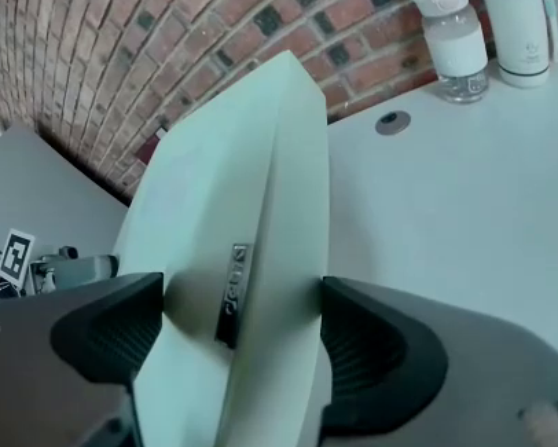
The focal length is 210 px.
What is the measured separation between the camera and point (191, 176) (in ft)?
0.340

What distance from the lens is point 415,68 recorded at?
10.72 inches

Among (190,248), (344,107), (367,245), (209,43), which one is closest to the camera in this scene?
(190,248)

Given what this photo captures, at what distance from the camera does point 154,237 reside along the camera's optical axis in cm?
10.8

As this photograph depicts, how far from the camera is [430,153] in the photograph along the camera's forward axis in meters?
0.235

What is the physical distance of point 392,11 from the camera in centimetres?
20.1

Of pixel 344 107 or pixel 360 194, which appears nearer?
pixel 360 194

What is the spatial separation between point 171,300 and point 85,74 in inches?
26.59

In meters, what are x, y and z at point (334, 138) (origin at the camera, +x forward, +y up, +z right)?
(0.365, 0.154, 0.108)

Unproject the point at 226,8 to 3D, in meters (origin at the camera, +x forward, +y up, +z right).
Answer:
(0.218, 0.348, -0.074)

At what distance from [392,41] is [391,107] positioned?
112 millimetres

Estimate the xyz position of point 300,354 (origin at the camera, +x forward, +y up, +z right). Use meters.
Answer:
(0.084, -0.054, 0.010)

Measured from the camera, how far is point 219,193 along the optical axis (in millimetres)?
93

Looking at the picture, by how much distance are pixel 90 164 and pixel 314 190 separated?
3.683 feet

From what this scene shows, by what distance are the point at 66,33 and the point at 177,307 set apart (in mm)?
687

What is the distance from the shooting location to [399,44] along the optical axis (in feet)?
0.802

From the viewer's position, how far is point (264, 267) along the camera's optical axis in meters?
0.074

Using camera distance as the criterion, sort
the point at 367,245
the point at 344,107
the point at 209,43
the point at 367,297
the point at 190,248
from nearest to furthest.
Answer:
1. the point at 367,297
2. the point at 190,248
3. the point at 367,245
4. the point at 209,43
5. the point at 344,107

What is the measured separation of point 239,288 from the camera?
73mm

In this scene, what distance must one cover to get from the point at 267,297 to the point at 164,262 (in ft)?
0.203

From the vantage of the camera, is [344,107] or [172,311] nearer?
[172,311]

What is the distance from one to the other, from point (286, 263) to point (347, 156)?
295mm

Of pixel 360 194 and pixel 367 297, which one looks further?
pixel 360 194
